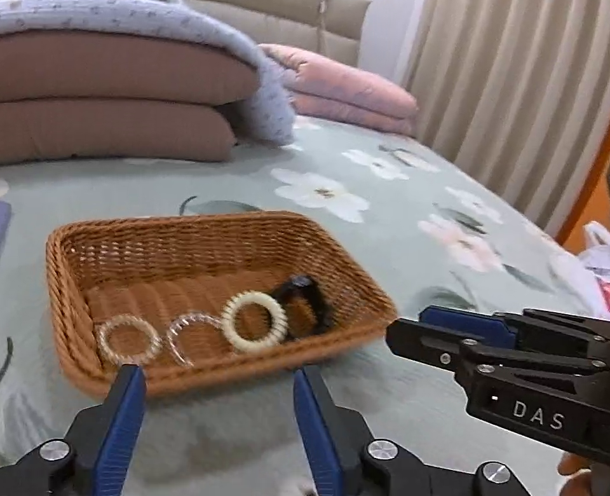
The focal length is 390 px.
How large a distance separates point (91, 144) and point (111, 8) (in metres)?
0.231

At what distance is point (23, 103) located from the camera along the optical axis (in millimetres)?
459

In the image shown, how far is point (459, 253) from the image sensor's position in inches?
28.15

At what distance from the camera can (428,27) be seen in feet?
6.922

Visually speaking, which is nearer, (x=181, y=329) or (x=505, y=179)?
(x=181, y=329)

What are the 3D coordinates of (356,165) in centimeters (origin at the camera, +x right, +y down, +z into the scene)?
(13.7, -20.9, 98.9)

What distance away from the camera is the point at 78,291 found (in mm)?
297

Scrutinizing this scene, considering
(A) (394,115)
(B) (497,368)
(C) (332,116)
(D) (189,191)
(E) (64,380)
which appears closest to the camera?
(B) (497,368)

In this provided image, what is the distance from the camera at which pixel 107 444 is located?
0.235ft

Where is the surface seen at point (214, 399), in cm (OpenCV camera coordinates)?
(-6.8, 11.9, 28.7)

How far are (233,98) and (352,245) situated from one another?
0.365 m

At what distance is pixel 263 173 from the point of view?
73.2 cm

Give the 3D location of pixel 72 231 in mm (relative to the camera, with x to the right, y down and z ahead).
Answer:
(-202, -17, 301)

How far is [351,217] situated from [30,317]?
523mm

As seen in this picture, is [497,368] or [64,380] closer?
[497,368]

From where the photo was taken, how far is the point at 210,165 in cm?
69.2

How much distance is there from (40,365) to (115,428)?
23.8cm

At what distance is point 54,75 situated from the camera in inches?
18.34

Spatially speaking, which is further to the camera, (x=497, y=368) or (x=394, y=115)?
(x=394, y=115)

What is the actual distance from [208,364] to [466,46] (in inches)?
90.46

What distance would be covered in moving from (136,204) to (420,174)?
898 millimetres

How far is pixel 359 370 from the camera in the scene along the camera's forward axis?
0.370m

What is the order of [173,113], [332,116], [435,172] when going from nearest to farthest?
[173,113]
[435,172]
[332,116]
